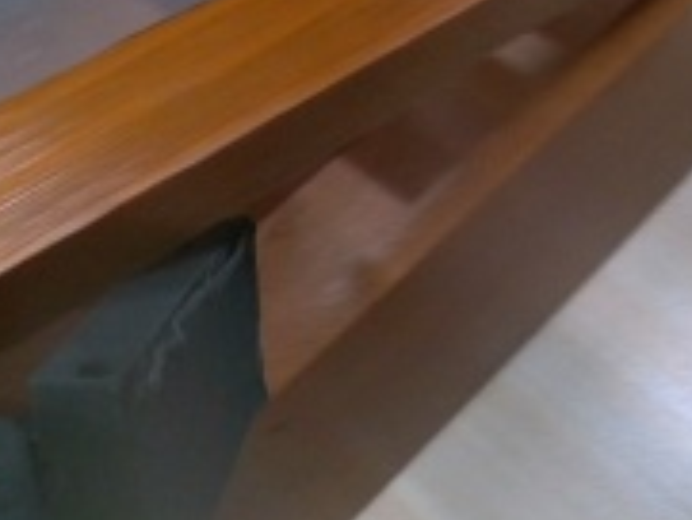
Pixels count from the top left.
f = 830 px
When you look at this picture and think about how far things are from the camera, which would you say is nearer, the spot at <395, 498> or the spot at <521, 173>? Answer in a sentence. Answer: Of the two, the spot at <395, 498> and the spot at <521, 173>, the one nearest the camera is the spot at <521, 173>.
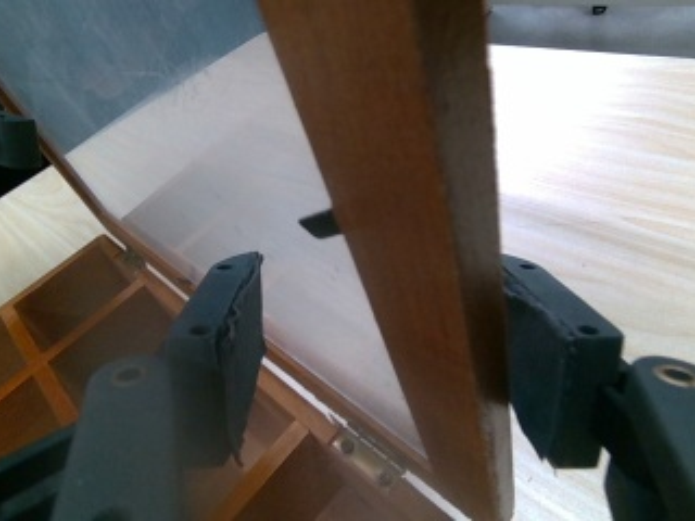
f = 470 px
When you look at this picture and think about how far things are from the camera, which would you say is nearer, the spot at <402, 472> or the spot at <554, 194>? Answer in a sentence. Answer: Of the two, the spot at <402, 472> and the spot at <554, 194>, the one nearest the camera is the spot at <402, 472>.
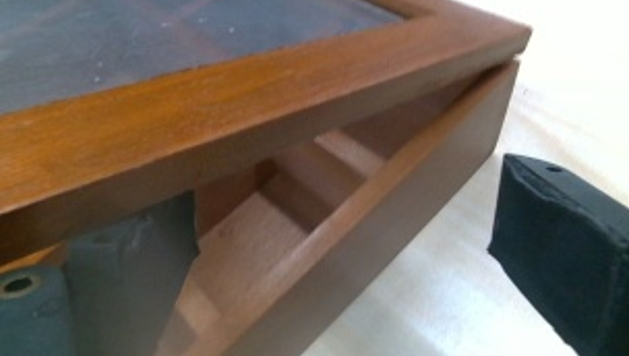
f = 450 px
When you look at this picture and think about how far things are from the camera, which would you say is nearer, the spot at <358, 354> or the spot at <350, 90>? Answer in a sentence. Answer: Of the two, the spot at <358, 354> and the spot at <350, 90>, the one nearest the camera is the spot at <350, 90>.
